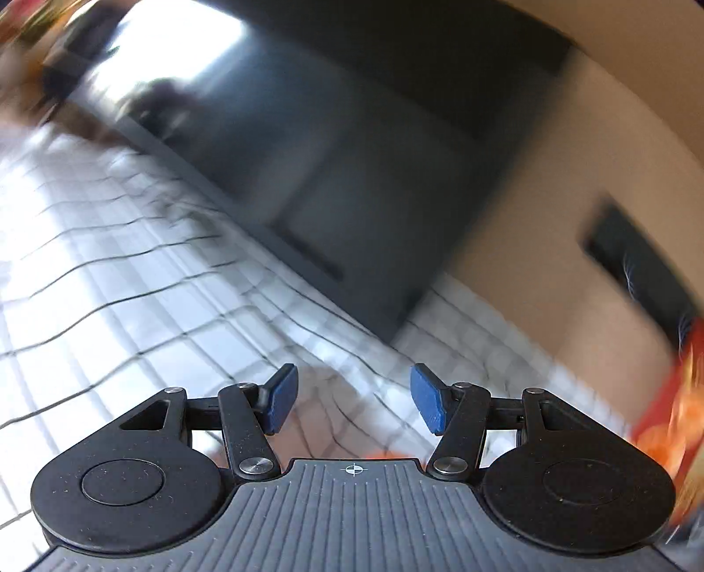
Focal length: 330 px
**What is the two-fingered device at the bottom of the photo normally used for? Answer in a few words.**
Grasping and picking up objects

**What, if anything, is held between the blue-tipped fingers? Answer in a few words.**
Nothing, it looks empty

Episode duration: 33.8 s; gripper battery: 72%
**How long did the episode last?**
The episode lasted 33.8 seconds.

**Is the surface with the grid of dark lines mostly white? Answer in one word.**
Yes

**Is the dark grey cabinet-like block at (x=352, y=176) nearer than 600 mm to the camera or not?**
yes

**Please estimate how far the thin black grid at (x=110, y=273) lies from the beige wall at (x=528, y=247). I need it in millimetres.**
451 mm

